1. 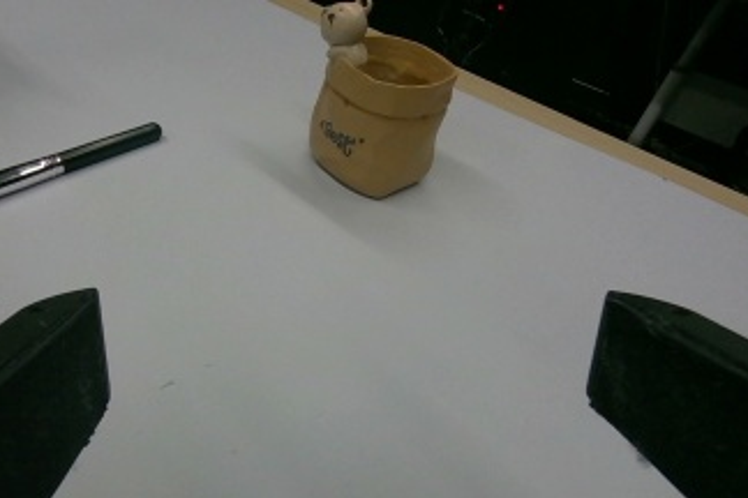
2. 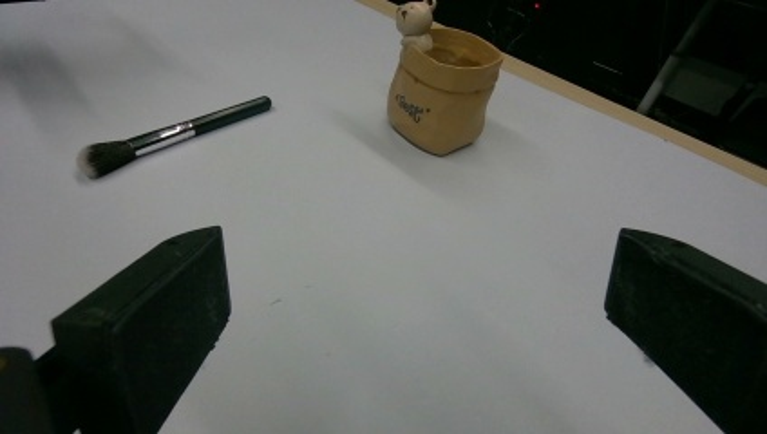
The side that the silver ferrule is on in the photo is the left.
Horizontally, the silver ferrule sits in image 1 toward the left.
